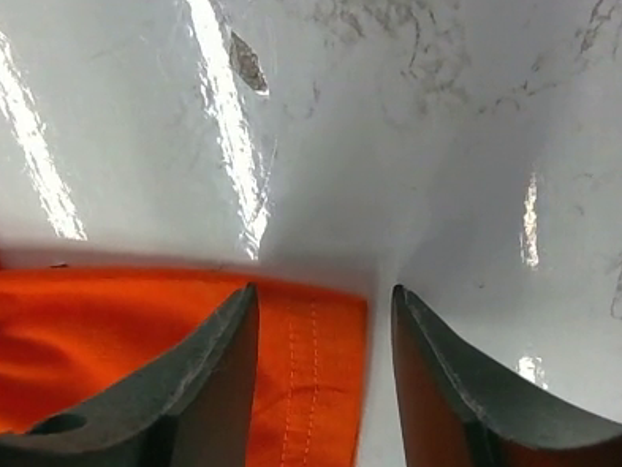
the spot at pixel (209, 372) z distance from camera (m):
0.095
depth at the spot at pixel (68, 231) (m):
0.161
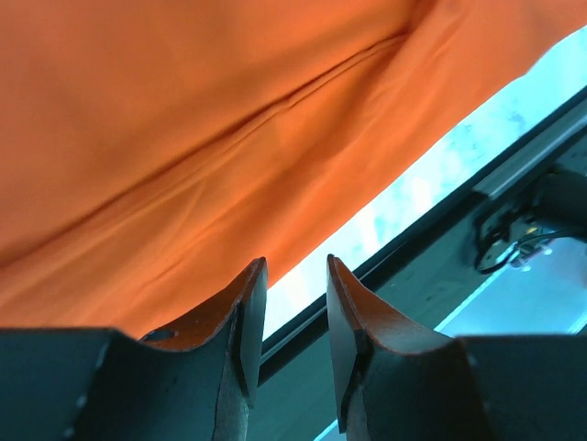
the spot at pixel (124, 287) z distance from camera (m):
0.180
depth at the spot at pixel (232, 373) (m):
0.077
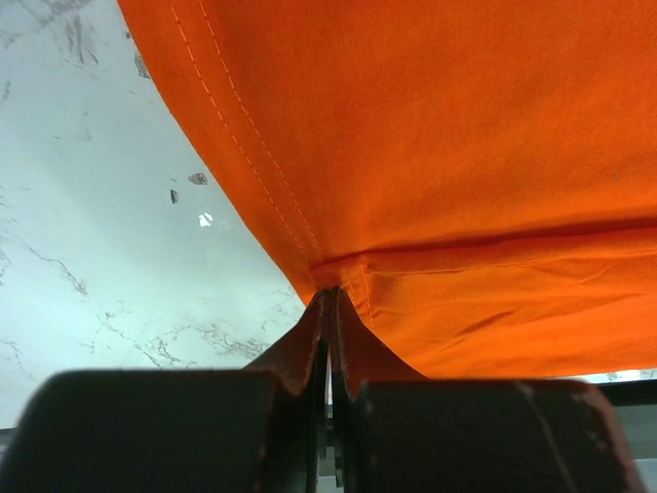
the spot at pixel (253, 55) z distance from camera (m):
0.093
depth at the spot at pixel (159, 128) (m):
0.108
